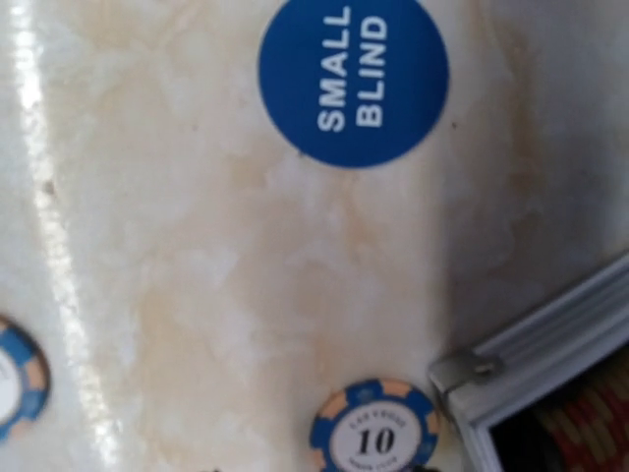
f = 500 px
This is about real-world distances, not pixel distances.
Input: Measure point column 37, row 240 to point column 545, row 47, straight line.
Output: 149 millimetres
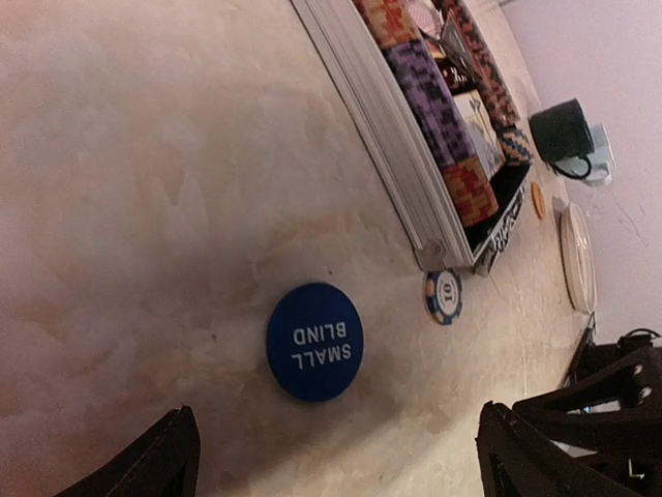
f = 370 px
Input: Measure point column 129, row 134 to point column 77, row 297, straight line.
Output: 57 millimetres
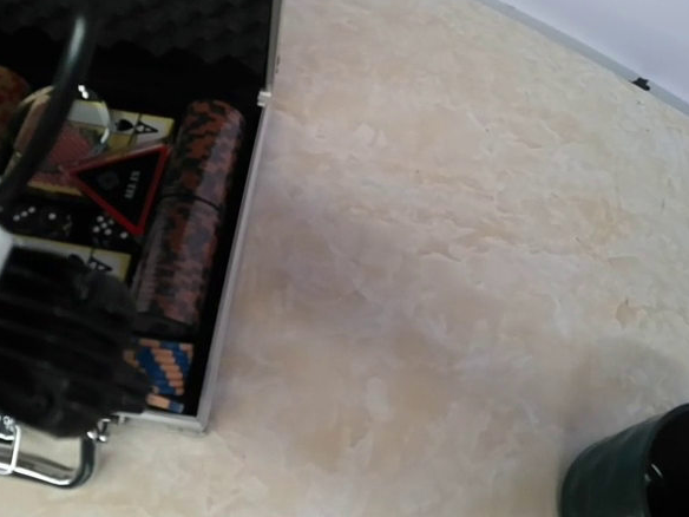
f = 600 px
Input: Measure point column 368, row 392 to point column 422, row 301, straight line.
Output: 68 millimetres
